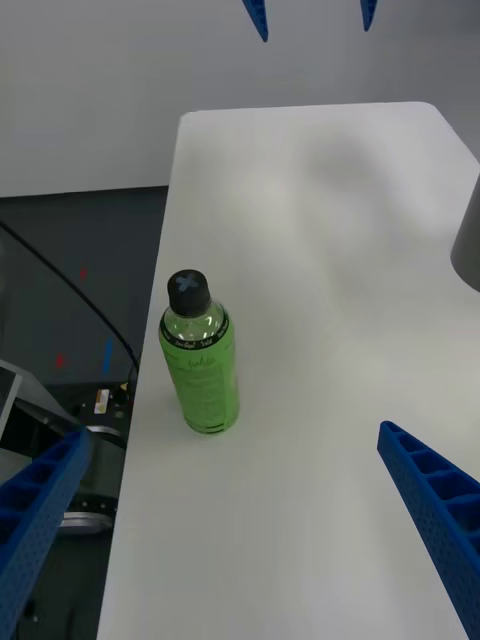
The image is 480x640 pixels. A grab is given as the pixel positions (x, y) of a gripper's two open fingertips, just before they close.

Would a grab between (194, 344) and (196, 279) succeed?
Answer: Yes

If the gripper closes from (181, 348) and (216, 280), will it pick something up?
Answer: Yes

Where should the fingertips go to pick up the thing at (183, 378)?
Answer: [[151, 316], [231, 309]]

